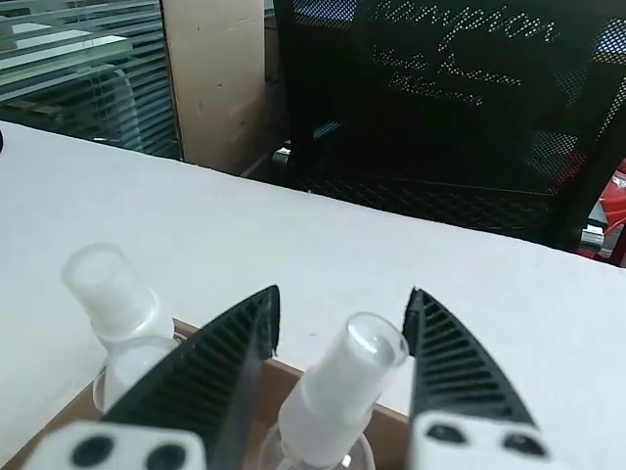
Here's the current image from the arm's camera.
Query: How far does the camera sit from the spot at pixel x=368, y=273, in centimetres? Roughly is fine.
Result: Its depth is about 40 cm.
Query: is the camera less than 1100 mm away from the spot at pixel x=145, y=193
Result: Yes
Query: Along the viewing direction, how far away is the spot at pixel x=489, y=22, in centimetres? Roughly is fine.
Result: The camera is 55 cm from the spot at pixel x=489, y=22.
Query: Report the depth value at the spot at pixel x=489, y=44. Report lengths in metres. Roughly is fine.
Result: Approximately 0.56 m.
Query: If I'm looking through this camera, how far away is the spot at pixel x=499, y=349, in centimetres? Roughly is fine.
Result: Approximately 33 cm.
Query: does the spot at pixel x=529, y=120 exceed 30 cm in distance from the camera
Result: Yes
